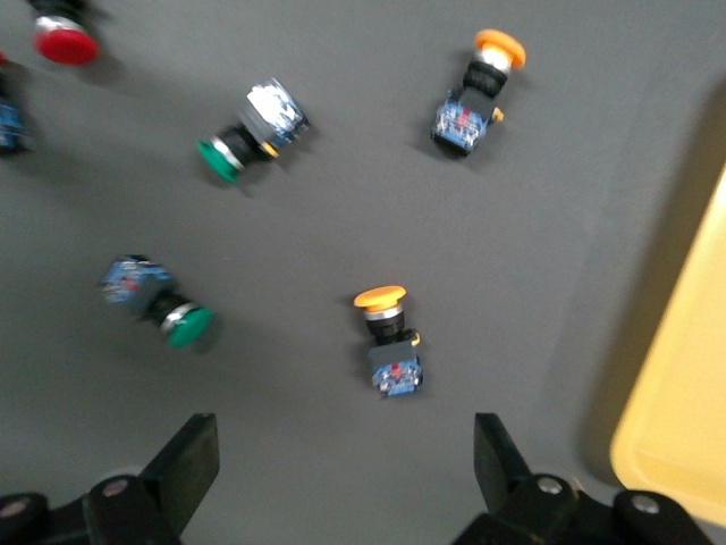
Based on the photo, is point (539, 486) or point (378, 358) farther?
point (378, 358)

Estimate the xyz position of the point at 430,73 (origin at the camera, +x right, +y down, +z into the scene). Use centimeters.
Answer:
(4.9, -15.3, 33.4)

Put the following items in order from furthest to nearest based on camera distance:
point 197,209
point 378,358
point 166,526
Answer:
point 197,209
point 378,358
point 166,526

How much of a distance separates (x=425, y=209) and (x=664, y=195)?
7.04 inches

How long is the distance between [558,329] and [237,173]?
0.28 meters

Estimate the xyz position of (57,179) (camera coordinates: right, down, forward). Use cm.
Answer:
(-25.8, -7.9, 36.3)

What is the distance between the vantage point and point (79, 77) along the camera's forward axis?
354mm

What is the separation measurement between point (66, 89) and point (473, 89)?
1.066ft

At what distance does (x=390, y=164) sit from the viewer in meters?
0.34

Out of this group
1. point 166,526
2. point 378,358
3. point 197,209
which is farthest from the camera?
point 197,209

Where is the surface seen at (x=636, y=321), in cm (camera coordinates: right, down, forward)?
(21.0, 3.7, 33.8)

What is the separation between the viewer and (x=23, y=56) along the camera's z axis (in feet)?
1.17

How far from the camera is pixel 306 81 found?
0.34 m

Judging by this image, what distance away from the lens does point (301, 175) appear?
1.143 feet

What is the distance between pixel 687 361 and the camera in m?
0.34

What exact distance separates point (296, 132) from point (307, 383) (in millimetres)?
202

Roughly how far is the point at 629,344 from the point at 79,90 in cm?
48.4

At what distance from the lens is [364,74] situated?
33.7 centimetres

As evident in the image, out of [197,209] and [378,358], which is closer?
[378,358]

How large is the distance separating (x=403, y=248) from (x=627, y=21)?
0.23 m

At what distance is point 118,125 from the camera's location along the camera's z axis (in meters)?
0.35

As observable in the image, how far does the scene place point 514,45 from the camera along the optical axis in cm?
29.8

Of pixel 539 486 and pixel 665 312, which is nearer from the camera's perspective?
pixel 539 486
